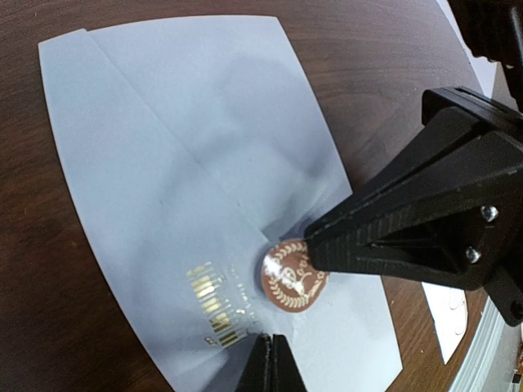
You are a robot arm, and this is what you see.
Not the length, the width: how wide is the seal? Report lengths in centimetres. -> 2.0 cm
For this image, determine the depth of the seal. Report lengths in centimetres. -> 9.4 cm
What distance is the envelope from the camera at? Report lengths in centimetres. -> 9.1 cm
